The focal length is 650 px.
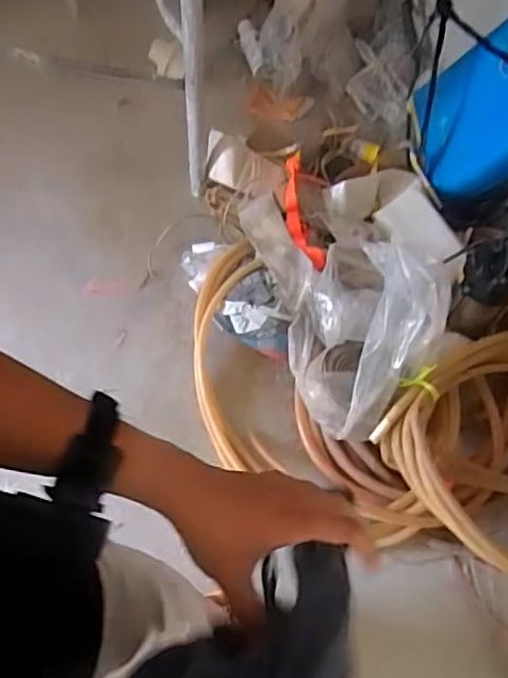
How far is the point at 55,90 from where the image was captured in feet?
5.809

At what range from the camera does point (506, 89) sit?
5.349ft

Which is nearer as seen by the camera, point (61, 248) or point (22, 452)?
point (22, 452)

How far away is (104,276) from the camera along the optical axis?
5.786 feet

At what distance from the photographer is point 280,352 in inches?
63.40

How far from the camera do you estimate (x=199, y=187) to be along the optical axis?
1.820 m

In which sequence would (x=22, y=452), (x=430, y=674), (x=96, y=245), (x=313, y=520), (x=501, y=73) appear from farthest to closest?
(x=96, y=245) → (x=501, y=73) → (x=430, y=674) → (x=313, y=520) → (x=22, y=452)

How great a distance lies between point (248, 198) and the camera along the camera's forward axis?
1.703 metres

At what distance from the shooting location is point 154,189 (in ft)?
6.118

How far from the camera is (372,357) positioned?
1419 mm

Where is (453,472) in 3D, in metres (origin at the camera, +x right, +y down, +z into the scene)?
(0.427, 0.294, 1.448)

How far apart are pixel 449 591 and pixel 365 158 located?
1156 mm

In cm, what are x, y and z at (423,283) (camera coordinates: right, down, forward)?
(34.7, -11.4, 140.4)

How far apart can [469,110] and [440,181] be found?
180mm

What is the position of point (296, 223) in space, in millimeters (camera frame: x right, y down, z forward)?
(107, -311, 1799)

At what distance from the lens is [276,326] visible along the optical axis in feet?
5.055

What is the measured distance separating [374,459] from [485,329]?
1.401 feet

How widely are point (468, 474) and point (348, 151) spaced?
39.74 inches

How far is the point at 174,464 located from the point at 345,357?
1.085m

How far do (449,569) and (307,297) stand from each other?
0.690 metres

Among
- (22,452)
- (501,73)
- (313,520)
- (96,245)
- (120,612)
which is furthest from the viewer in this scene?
(96,245)

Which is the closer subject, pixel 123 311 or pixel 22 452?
pixel 22 452

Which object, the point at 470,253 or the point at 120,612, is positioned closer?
the point at 120,612
